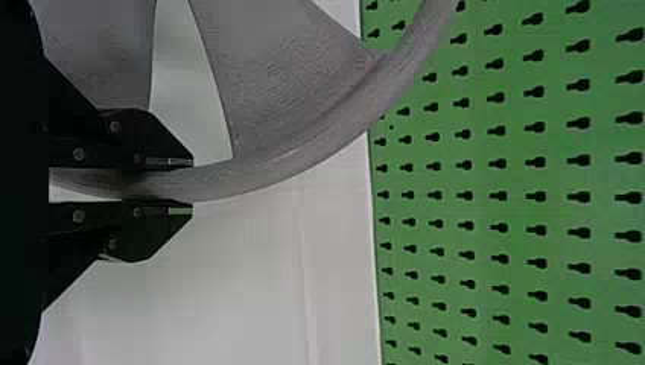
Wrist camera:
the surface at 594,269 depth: 43.8 cm.
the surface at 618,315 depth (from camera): 42.8 cm.
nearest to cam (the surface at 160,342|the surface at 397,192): The surface at 160,342.
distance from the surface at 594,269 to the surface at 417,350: 32.5 cm.
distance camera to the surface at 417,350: 61.5 cm.
